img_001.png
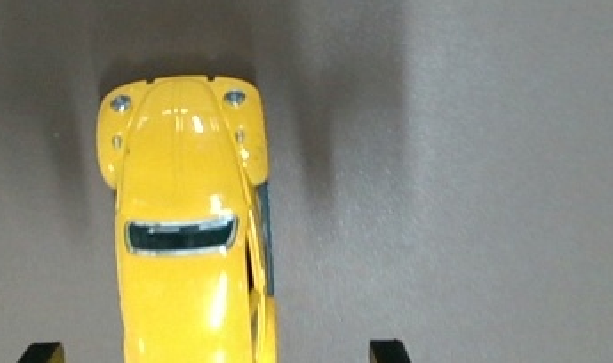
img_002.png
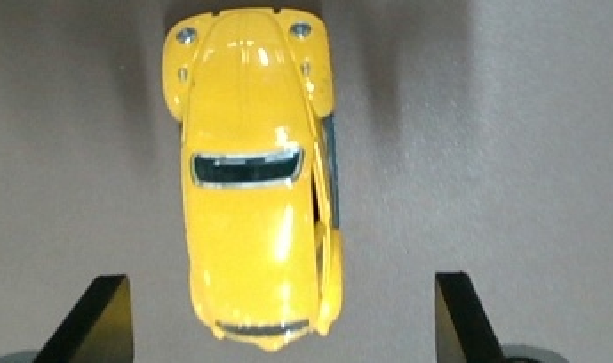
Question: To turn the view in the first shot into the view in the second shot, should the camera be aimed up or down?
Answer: down

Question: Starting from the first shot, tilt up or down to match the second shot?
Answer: down

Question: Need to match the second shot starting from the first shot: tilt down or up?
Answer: down

